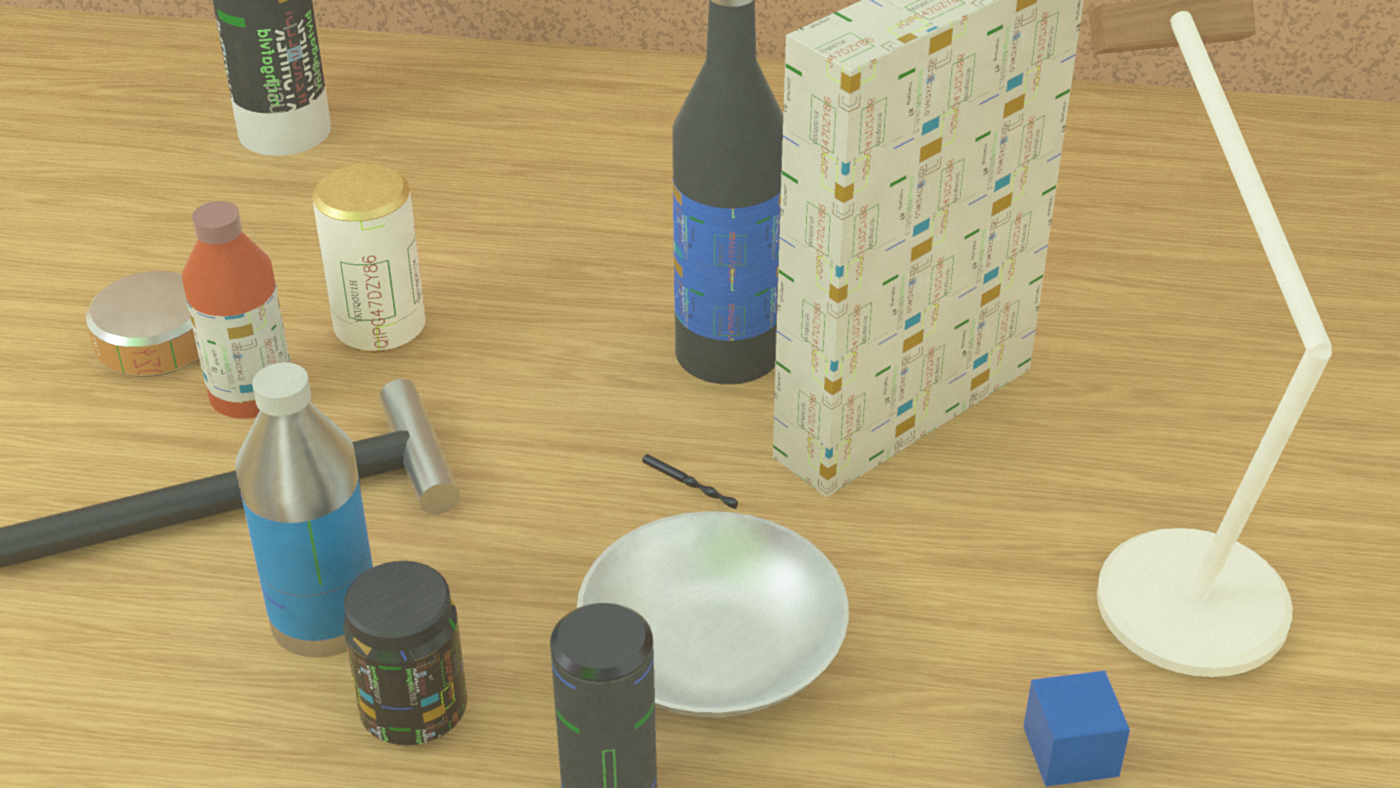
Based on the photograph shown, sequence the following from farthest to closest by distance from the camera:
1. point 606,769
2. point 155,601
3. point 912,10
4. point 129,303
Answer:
point 129,303, point 155,601, point 912,10, point 606,769

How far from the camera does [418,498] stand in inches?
48.24

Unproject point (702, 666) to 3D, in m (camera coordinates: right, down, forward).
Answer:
(0.001, 0.162, 1.132)

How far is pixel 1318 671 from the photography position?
113.4cm

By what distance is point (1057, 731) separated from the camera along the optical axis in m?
1.045

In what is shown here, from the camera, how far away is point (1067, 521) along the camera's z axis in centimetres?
123.0

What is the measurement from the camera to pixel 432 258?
4.742 feet

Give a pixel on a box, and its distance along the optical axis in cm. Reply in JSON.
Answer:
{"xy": [912, 218], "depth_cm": 114.9}

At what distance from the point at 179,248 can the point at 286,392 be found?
0.466 meters

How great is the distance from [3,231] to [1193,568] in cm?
92.2

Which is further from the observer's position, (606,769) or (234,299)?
(234,299)

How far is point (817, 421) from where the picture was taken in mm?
1214

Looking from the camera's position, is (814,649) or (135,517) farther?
(135,517)

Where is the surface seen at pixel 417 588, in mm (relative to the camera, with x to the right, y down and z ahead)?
(-156, 107, 1055)

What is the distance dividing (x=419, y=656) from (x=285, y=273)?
0.480 meters

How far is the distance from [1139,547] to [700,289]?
0.334 m

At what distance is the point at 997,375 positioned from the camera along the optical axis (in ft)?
4.322

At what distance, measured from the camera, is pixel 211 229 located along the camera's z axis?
4.004 feet
